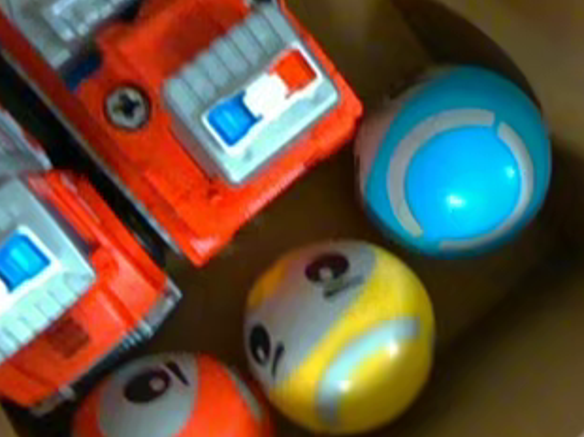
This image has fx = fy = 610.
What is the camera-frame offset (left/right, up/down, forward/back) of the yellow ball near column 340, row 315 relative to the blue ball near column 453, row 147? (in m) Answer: 0.031 m left; 0.045 m down; 0.000 m forward
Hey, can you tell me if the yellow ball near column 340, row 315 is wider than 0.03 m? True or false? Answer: true
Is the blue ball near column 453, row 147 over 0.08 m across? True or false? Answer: false
